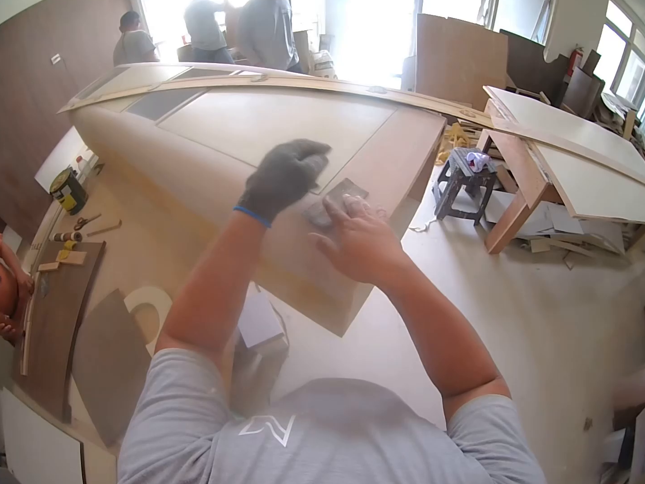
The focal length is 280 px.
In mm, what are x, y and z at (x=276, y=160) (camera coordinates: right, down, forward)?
(-60, -106, 346)

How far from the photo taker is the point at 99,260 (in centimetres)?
83.6

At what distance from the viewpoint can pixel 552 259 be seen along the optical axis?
5.585 feet

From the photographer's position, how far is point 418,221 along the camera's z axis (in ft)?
5.944

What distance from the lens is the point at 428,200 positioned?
1907 millimetres

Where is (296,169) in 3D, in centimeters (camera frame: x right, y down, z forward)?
(-3.4, -9.3, 35.0)

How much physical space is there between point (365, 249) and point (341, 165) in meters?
0.229

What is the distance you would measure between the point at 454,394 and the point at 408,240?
154.9 centimetres

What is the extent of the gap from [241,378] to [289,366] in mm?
284

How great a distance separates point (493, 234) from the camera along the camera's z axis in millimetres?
1682

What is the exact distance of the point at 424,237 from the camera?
1799 millimetres

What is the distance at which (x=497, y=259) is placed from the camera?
172.9cm

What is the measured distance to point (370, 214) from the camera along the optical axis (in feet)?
1.331

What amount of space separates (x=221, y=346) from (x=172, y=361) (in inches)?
3.92

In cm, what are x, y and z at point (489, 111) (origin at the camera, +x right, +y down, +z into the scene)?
(110.7, -86.4, 143.1)

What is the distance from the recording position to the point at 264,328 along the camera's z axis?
119.7 centimetres

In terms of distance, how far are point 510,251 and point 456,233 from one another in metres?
0.466
